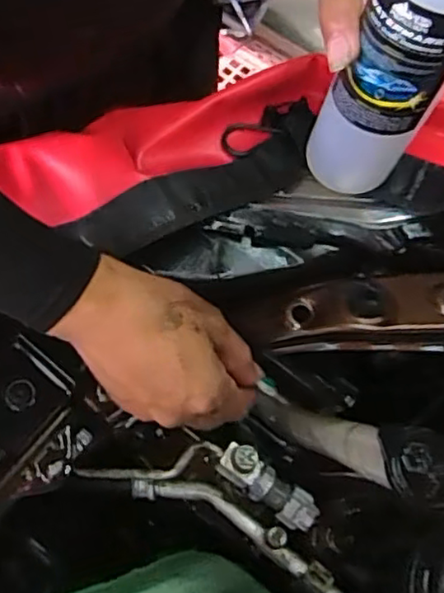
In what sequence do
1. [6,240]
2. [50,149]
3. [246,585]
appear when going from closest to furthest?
1. [6,240]
2. [50,149]
3. [246,585]

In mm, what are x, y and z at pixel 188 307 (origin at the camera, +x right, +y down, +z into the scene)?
(-21, 6, 384)

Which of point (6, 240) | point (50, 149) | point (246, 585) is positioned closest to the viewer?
point (6, 240)

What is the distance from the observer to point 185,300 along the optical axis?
1.264ft

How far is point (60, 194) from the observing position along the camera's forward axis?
17.07 inches

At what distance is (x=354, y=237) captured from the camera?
0.446 m

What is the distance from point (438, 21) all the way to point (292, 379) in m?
0.310

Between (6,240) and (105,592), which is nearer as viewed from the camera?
(6,240)

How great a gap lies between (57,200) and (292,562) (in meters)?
0.351

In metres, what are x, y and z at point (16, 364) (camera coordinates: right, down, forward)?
(-0.155, 0.050, 0.470)

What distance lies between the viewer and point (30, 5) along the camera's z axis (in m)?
0.304

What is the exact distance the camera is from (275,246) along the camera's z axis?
0.456 m

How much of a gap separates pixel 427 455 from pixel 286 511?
13.6cm

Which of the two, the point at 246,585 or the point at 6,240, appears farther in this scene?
the point at 246,585

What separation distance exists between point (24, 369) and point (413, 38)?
13.50 inches

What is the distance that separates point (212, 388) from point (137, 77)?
27.6 cm

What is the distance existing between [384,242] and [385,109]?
10.9 cm

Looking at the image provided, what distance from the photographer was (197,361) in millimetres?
375

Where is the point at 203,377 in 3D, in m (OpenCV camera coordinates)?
(-0.012, 0.046, 0.376)

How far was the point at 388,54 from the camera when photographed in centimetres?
32.3

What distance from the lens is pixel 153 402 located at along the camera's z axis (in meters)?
0.388

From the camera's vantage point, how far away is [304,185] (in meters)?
0.471
